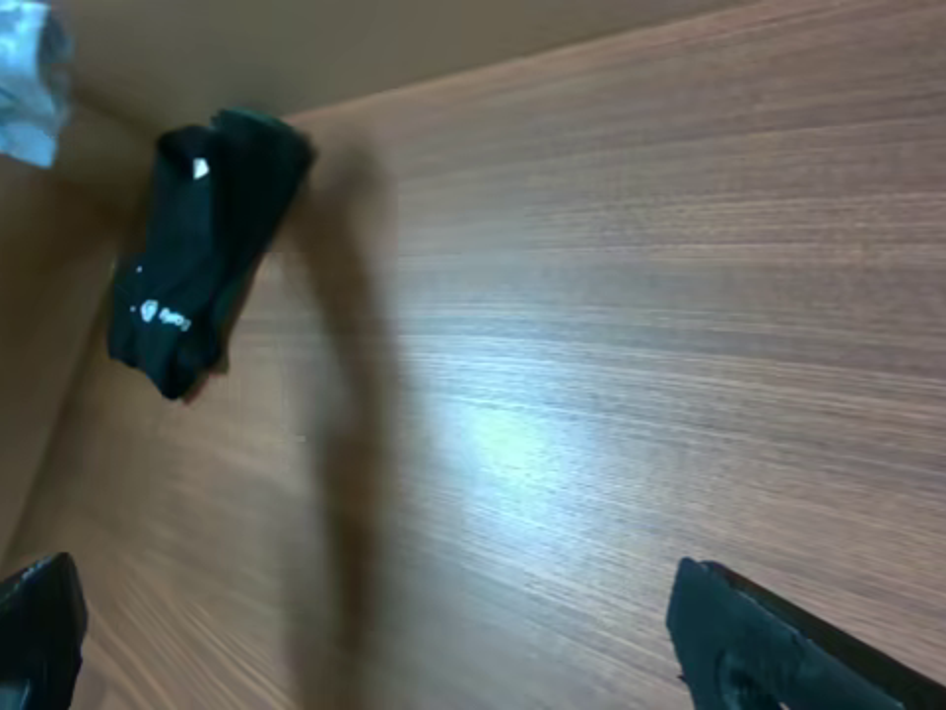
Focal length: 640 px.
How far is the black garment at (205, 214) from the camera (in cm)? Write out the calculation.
Physical span ~ 28.8 cm
Edges: (136, 366), (252, 113)
Apparent span = sqrt((252 - 136)**2 + (366 - 113)**2) = 278 px
Distance from the camera = focal length * physical span / apparent span = 640 * 28.8 / 278 = 66.3 cm
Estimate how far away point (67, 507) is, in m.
0.753
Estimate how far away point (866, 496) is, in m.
0.281
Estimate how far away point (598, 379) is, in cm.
38.0
